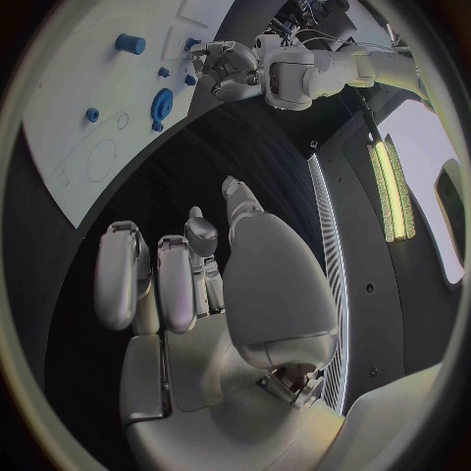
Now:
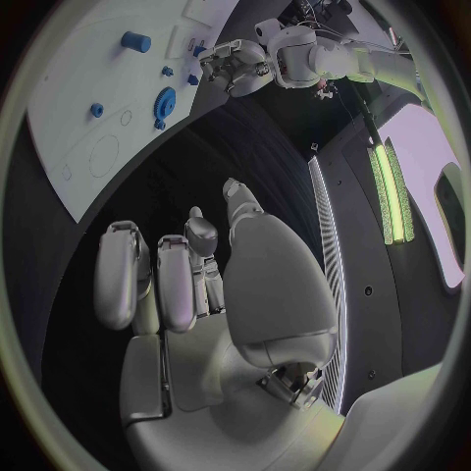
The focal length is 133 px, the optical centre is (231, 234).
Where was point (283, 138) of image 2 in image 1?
[282, 137]
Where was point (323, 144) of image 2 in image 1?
[322, 142]
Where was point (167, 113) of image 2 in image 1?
[164, 114]
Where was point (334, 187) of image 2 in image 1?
[334, 185]
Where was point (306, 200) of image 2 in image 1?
[306, 198]
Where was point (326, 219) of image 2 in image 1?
[326, 216]
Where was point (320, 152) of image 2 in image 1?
[319, 150]
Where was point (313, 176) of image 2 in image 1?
[313, 174]
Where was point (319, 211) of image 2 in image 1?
[319, 208]
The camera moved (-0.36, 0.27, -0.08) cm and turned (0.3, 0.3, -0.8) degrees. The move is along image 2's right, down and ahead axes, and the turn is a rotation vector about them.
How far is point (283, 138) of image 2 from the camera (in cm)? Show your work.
Same point in image 1: (282, 137)
Lens distortion: too large to triangulate
Depth by eye: about 206.4 cm
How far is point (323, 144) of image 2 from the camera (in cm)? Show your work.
Same point in image 1: (322, 142)
Lens distortion: too large to triangulate
Depth by eye: about 231.4 cm
